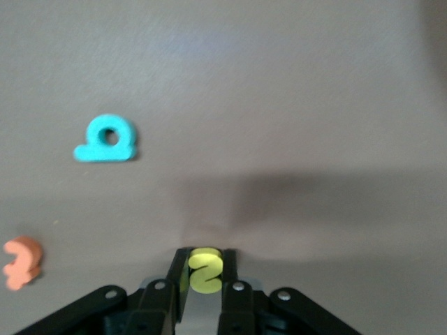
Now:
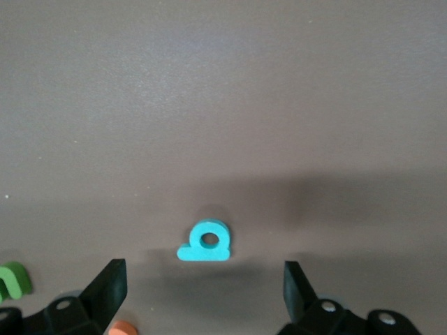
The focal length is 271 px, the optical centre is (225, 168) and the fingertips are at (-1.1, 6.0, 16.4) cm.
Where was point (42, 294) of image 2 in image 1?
out of view
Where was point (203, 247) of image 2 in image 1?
[102, 144]
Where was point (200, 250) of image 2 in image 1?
[99, 148]
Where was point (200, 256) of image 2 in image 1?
[99, 155]
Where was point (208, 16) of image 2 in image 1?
out of view
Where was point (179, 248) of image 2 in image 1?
[77, 146]
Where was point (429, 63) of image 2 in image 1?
out of view
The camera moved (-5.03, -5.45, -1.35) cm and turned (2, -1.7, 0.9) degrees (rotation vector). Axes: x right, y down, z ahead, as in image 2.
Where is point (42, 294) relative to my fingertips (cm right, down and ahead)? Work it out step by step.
Same point in image 1: out of view, so can't triangulate
Depth by eye ≈ 18.7 cm
Right of the camera = (x − centre x) × depth / focal length = (42 − 225) × 18.7 / 271 = -12.6 cm
Down from the camera = (y − centre y) × depth / focal length = (294 − 168) × 18.7 / 271 = 8.7 cm
From the fingertips = (right, down, depth) − fingertips = (-12.6, 8.7, 18.7) − (-1.1, 6.0, 16.4) = (-11.5, 2.7, 2.3) cm
Would closing now pinch that exact spot? no
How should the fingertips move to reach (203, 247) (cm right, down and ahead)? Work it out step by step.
Same point in image 1: (102, 144)
Lens distortion: small
With the camera's turn undone = (102, 144) rotated by (-2, 1.7, -0.9) degrees = (112, 156)
Parallax in x = 112 − 203 = -91 px
Pixels from centre = 112 − 225 = -113 px
Depth = (focal length × move right − pixels from centre × move ahead) / parallax = (271 × (-5.03) − (-113) × (-1.35)) / (-91) = (-1363.13 − 152.55) / (-91) = -1515.68 / (-91) = 16.7 cm
Right of the camera = (x − centre x) × depth / focal length = (203 − 225) × 16.7 / 271 = -1.4 cm
Down from the camera = (y − centre y) × depth / focal length = (247 − 168) × 16.7 / 271 = 4.9 cm
From the fingertips = (right, down, depth) − fingertips = (-1.4, 4.9, 16.7) − (-1.1, 6.0, 16.4) = (-0.3, -1.1, 0.3) cm
Would closing now pinch that exact spot? maybe
